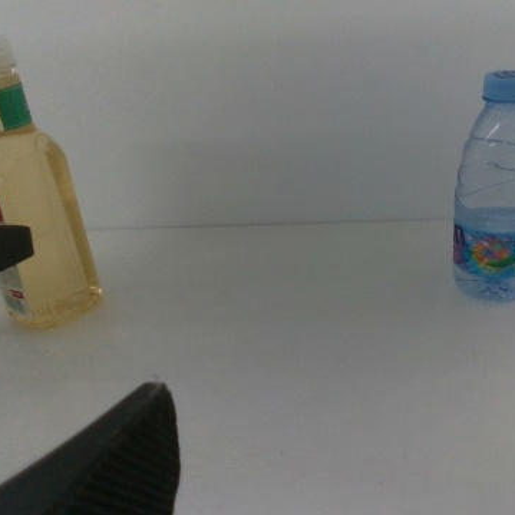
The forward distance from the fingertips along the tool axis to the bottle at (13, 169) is 13.1 inches.
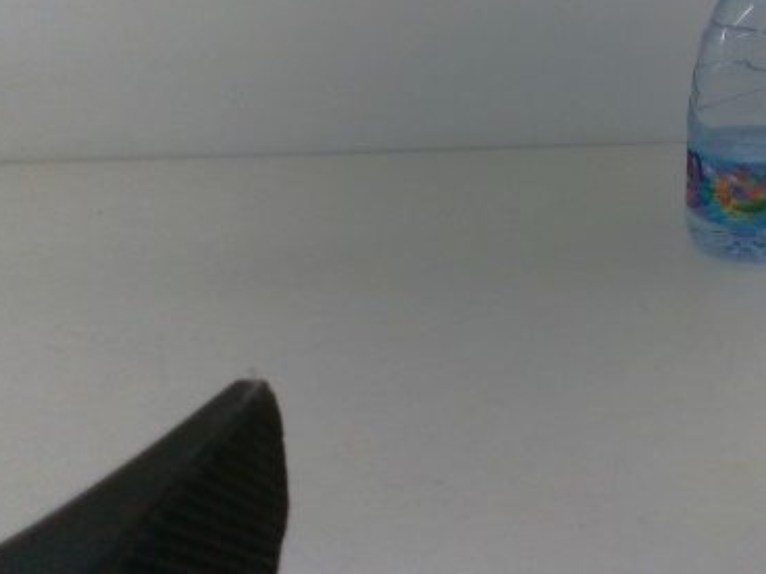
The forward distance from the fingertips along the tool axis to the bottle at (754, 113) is 13.5 inches.
